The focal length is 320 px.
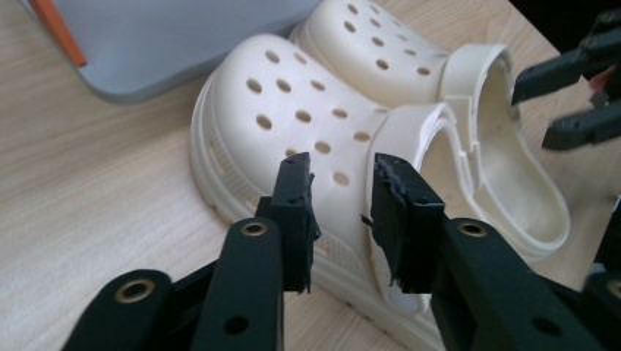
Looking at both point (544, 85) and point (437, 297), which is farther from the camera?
point (544, 85)

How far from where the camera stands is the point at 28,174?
17.7 centimetres

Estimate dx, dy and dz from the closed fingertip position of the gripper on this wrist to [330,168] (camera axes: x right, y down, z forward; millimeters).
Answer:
(0, -5, 51)

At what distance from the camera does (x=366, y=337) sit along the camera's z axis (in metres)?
0.20

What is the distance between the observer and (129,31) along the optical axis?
0.738ft

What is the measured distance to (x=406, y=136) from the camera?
0.498 ft

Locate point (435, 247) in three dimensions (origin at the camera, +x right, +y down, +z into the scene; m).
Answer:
(0.031, 0.018, 0.079)

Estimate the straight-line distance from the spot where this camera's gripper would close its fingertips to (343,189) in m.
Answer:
0.04

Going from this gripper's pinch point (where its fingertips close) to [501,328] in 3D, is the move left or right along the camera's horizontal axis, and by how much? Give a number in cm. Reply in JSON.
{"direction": "right", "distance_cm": 2.0}

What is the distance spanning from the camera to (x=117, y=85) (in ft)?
0.67

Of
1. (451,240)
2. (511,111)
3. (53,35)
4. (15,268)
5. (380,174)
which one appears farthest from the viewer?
(511,111)

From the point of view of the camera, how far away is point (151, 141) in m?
0.21

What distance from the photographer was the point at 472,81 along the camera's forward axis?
0.19 m

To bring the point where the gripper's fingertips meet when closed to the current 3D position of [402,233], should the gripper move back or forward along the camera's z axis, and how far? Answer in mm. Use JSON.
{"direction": "back", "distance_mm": 31}

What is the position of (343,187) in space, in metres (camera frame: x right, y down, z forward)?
(0.016, 0.006, 0.157)

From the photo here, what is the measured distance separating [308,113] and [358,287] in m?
0.10

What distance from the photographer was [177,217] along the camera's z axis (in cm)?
19.5

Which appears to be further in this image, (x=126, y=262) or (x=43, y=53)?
(x=43, y=53)

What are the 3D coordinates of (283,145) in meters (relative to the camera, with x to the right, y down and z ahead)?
(-0.014, -0.016, 0.165)

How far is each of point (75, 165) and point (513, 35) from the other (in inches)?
20.35

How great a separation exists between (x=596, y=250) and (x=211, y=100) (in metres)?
0.38

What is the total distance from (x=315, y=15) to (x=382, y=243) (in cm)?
18.5

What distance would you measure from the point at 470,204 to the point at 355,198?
74 mm

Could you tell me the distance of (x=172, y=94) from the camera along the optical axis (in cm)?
22.7

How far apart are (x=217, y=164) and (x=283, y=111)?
4.8 centimetres

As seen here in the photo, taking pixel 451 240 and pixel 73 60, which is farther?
pixel 73 60

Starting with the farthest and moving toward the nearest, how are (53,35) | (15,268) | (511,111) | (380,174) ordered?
(511,111) → (53,35) → (15,268) → (380,174)
